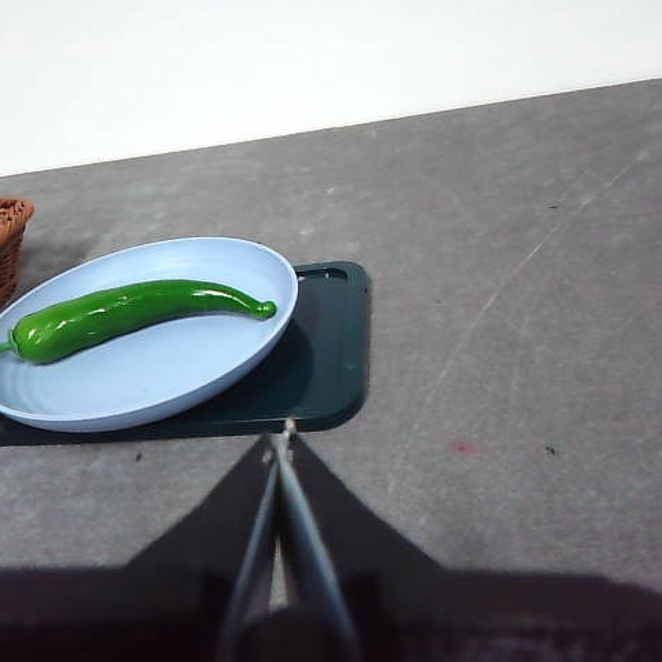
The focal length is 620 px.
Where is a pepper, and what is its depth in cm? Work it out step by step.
Position in the image: (61, 330)
Opposite edges: (8, 339), (243, 292)
Size in the image = √((243 − 8)² + (339 − 292)²) = 240 px
Real size ≈ 14.5 cm
Depth = focal length × real size / size in the image = 620 × 14.5 / 240 = 37.5 cm
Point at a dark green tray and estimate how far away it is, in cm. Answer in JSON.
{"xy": [312, 379], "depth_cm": 33.6}
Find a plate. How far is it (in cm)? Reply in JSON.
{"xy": [146, 375], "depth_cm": 36.3}
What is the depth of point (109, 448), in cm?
32.8
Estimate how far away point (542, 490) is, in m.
0.255
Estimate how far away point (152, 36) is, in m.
0.681
